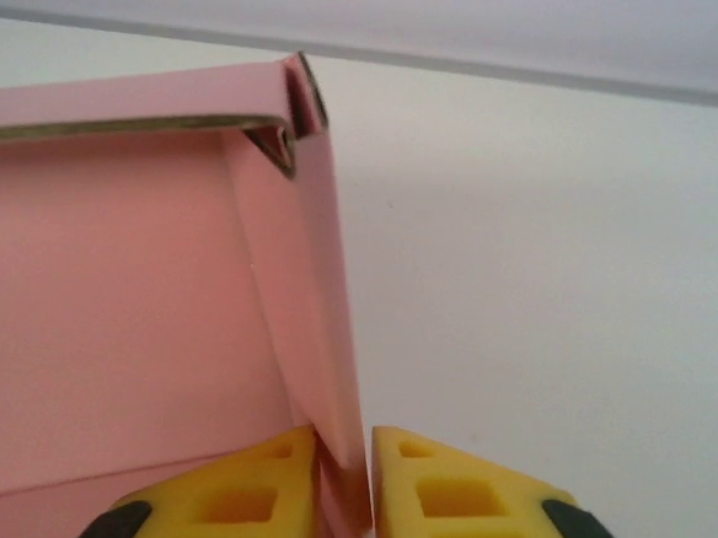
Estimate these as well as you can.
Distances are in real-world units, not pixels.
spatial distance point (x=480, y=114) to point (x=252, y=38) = 265 millimetres.
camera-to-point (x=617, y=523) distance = 253 millimetres.
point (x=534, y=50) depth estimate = 462 millimetres.
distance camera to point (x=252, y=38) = 513 millimetres.
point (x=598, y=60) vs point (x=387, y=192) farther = Point (x=598, y=60).
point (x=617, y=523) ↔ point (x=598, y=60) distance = 399 millimetres.
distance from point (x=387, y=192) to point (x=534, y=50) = 226 millimetres.
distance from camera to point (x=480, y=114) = 424 millimetres.
